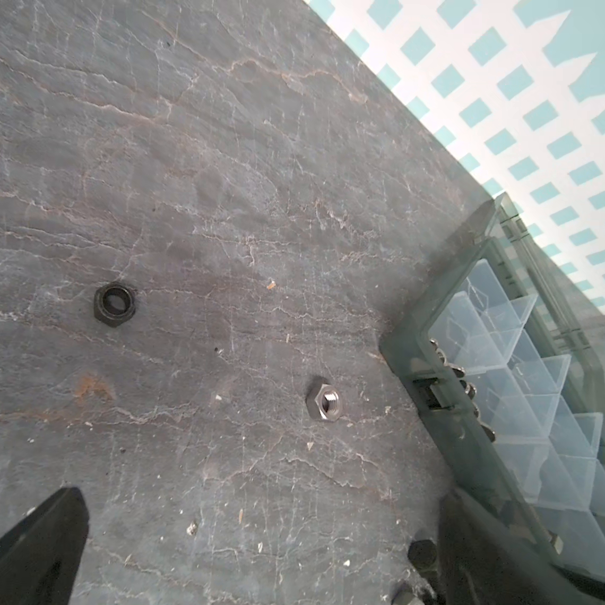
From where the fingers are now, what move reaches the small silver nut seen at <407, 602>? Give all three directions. 10.6 centimetres to the right, 19.4 centimetres down and 7.2 centimetres forward.
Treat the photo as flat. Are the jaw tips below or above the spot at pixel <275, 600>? Above.
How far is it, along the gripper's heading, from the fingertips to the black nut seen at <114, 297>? Approx. 12.5 centimetres.
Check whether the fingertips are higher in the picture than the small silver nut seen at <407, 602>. Yes.
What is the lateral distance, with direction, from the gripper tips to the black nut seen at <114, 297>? 8.0 centimetres to the left.
